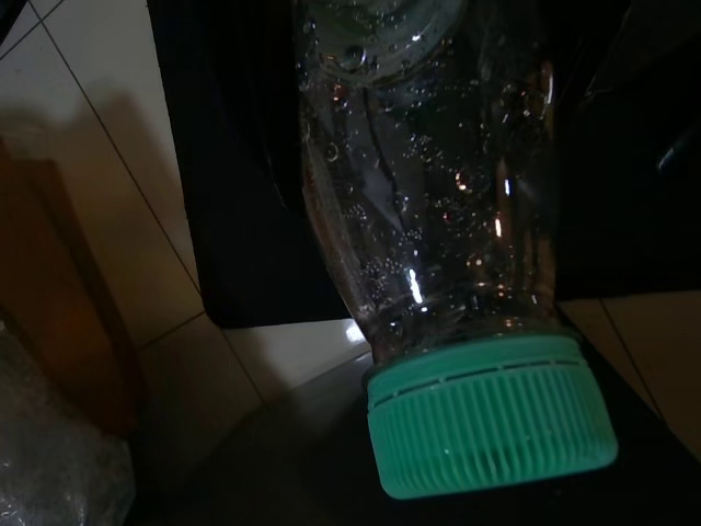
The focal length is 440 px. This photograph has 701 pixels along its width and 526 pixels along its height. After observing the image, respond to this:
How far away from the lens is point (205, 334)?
0.820m

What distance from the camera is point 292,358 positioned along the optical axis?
78.7cm

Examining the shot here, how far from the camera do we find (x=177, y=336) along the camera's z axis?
833 millimetres

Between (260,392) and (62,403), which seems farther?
(260,392)

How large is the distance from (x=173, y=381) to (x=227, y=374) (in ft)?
0.394

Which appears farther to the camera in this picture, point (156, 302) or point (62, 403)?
point (156, 302)

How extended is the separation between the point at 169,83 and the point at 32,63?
29.6 centimetres

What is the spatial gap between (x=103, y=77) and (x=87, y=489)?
68.6 centimetres

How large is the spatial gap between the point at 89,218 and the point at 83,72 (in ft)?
0.876

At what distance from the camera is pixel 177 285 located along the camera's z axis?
0.815 metres

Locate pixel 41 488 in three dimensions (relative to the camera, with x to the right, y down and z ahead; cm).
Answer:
(-33.8, 23.8, 46.7)

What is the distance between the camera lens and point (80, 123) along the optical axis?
807mm

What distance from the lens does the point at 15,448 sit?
464 millimetres

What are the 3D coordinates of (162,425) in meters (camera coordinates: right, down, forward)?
(-0.383, 0.316, 0.871)

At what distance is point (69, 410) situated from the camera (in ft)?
1.765

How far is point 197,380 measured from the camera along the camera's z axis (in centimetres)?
84.0

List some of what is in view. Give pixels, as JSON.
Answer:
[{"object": "clear bottle", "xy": [439, 198]}]
